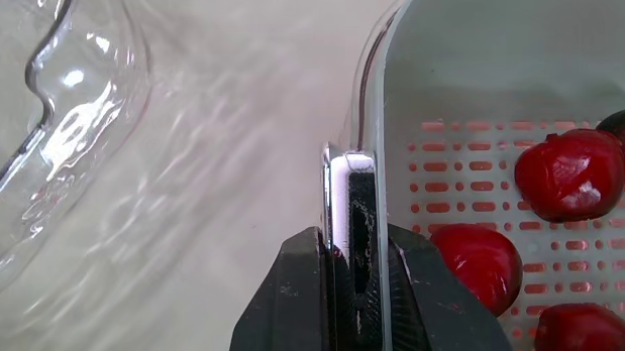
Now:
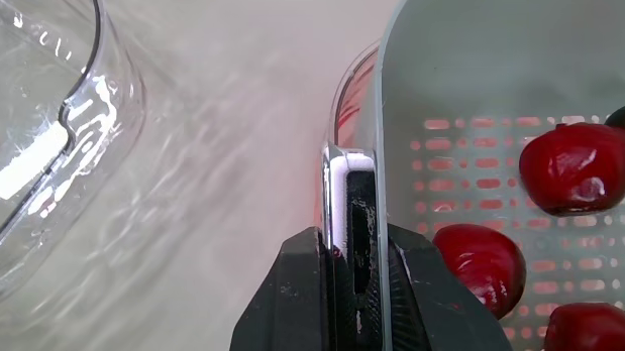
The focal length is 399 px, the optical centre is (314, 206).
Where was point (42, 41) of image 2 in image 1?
[40, 3]
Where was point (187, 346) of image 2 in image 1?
out of view
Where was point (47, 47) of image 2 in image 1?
[45, 9]
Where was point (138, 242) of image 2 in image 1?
[144, 235]
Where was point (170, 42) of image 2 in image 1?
[182, 4]
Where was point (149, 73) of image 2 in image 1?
[159, 39]
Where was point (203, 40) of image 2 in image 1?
[221, 1]
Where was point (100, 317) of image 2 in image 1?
[100, 320]
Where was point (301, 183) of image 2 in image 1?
hidden
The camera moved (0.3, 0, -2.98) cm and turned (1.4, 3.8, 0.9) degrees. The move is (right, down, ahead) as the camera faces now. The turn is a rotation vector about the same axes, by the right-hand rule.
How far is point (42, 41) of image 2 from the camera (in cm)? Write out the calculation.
Same point in image 1: (40, 3)
Lens distortion: small
Without the rotation = (40, 3) rotated by (-1.4, -3.8, -0.9) degrees = (0, 10)
Shift in x = 0 - 42 = -42 px
Pixels from centre = 0 - 314 = -314 px
Depth = (focal length * move right - pixels from centre * move ahead) / shift = (399 * 0.3 - (-314) * (-2.98)) / (-42) = (119.7 - 935.72) / (-42) = -816.02 / (-42) = 19.4 cm
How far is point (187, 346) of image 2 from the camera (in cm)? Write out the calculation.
Same point in image 1: out of view, so can't triangulate
Depth by eye: about 18.2 cm
